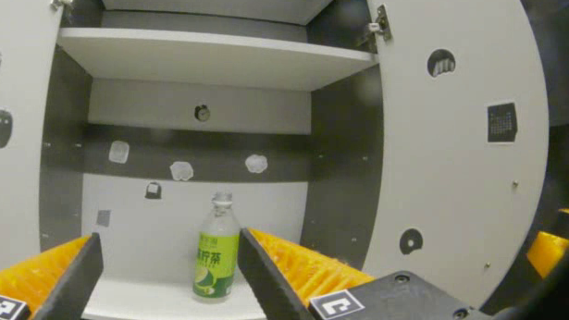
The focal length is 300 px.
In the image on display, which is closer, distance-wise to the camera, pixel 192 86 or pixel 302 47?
pixel 302 47

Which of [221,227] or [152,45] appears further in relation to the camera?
[221,227]

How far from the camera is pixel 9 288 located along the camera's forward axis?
0.225 feet

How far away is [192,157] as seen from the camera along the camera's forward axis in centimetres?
56.0

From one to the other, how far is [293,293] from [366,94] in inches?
16.76

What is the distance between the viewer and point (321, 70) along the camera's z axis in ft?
1.62

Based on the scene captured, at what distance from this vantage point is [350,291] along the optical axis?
9.7 centimetres

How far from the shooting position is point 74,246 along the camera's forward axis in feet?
0.39

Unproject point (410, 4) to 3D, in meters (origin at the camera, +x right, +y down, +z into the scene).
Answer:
(0.197, -0.216, 0.333)

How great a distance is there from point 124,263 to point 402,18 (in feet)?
2.29

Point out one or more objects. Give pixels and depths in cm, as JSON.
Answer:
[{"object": "white cabinet", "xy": [218, 62], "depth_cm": 42.3}, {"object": "bottom shelf", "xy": [154, 302], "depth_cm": 38.4}]

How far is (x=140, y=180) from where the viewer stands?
20.61 inches

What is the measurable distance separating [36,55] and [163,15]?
0.37 metres

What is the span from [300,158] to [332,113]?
0.14 m

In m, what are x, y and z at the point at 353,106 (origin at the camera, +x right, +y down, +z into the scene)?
(0.126, -0.098, 0.510)

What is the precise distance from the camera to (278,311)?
107 mm

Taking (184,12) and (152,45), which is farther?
(184,12)

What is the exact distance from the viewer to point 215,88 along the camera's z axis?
1.866 feet
